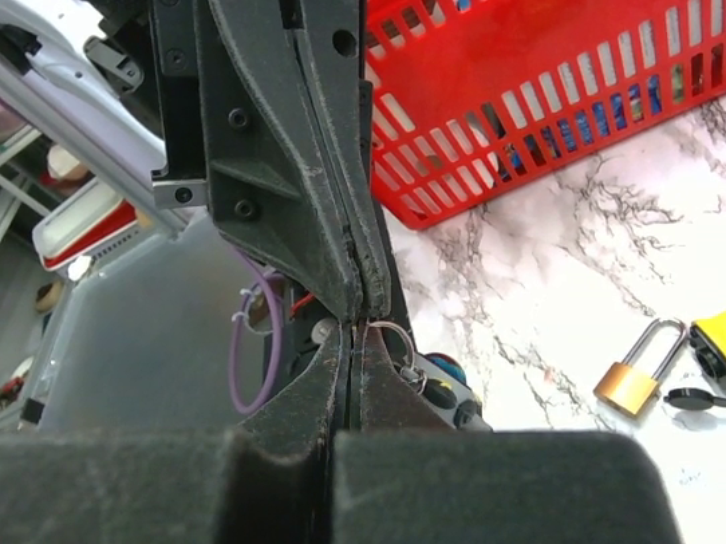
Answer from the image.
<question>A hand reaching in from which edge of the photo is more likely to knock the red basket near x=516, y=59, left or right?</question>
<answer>right</answer>
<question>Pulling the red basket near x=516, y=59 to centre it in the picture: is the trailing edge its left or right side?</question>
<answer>right</answer>
